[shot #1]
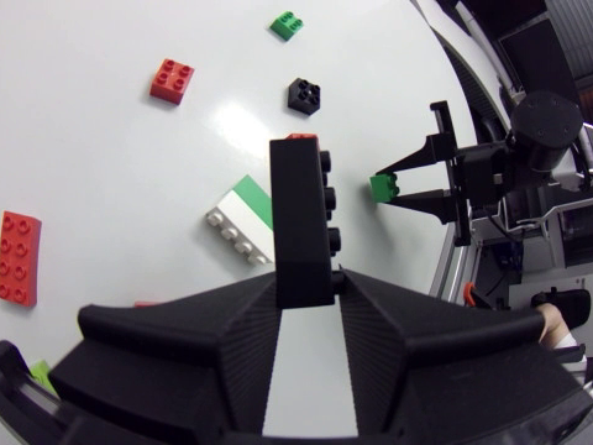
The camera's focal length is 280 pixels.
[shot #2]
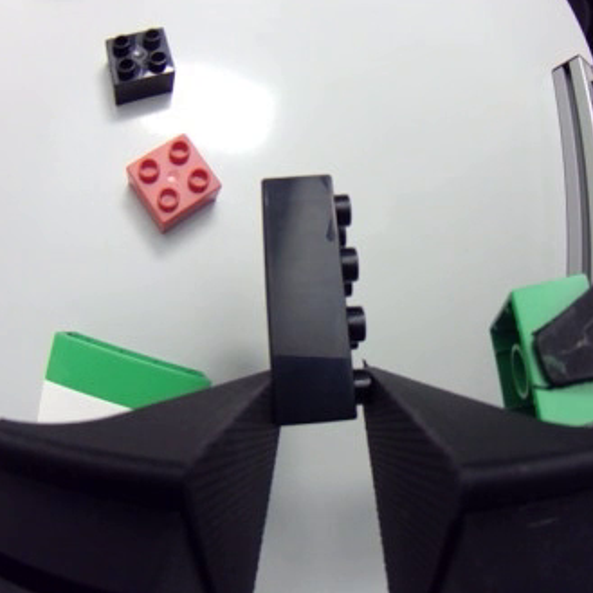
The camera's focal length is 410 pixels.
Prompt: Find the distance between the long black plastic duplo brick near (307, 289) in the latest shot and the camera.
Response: 11.3 centimeters

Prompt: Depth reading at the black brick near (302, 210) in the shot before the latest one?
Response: 11.2 centimeters

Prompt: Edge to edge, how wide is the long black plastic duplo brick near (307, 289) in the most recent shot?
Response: 2.2 centimeters

